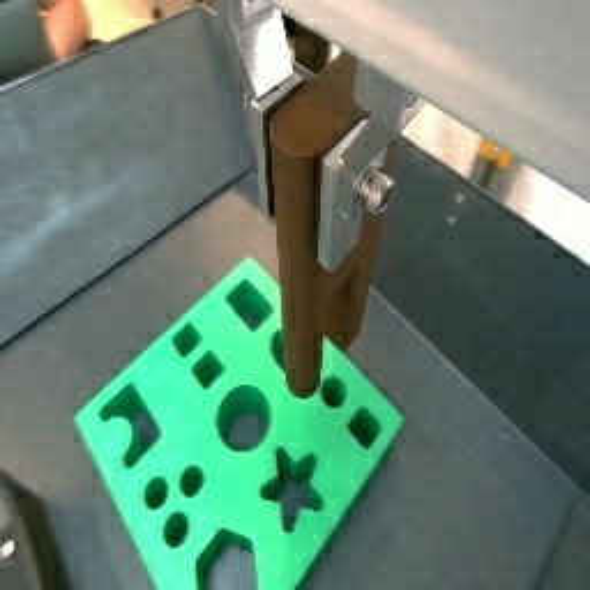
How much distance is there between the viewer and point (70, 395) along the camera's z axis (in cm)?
41.1

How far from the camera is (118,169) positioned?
1.644 feet

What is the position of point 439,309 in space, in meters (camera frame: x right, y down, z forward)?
(0.177, 0.013, 0.421)

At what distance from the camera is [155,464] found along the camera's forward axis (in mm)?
326

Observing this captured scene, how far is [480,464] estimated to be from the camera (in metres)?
0.374

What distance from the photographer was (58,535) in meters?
0.343

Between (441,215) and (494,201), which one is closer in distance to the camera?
(494,201)

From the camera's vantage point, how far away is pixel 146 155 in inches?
20.42

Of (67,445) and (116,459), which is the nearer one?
(116,459)

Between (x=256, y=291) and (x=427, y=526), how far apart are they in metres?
0.255

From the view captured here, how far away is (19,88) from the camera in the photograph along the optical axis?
0.444m

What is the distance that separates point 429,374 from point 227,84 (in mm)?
450

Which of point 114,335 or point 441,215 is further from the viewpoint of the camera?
point 114,335

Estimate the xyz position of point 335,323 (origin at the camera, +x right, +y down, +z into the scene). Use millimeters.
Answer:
(29, 14, 225)

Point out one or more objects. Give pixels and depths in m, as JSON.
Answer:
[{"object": "bar", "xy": [312, 280], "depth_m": 0.153}]

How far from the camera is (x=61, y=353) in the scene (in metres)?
0.436

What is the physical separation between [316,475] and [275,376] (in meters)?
0.085

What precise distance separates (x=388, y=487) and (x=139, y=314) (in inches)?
13.24
